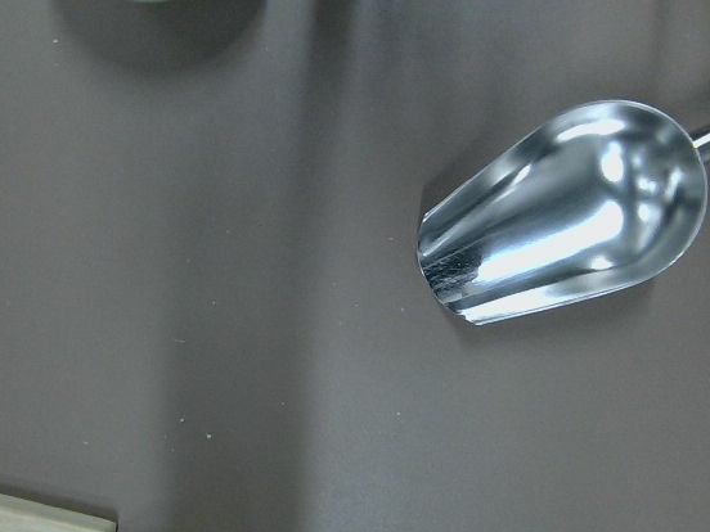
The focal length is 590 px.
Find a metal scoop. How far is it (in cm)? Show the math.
Position in the image: (592, 204)
Opposite edges: (553, 118), (605, 293)
Span in pixels = √((605 − 553)² + (293 − 118)²) = 183 px
Physical span ≈ 9.7 cm
Depth = focal length × physical span ÷ span in pixels = 590 × 9.7 ÷ 183 = 31.3 cm
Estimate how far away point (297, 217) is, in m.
0.361
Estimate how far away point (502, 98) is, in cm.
34.8
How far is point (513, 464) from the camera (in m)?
0.358
